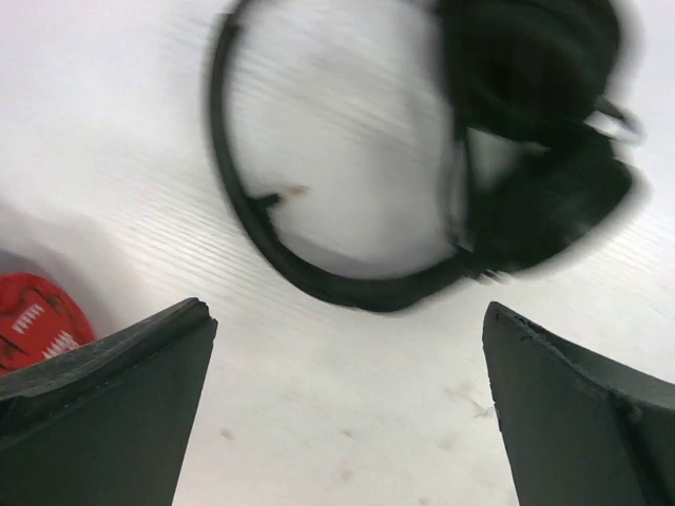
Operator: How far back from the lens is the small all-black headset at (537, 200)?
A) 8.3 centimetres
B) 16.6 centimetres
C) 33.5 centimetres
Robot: B) 16.6 centimetres
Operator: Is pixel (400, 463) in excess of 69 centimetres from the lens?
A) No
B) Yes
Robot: A) No
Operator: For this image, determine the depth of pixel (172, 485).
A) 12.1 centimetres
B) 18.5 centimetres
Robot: A) 12.1 centimetres
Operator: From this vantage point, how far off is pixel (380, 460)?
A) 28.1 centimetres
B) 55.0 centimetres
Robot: A) 28.1 centimetres
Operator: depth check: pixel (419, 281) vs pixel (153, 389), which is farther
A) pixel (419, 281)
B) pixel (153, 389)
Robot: A) pixel (419, 281)
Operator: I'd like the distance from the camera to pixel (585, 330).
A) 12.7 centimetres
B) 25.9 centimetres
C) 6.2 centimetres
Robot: B) 25.9 centimetres
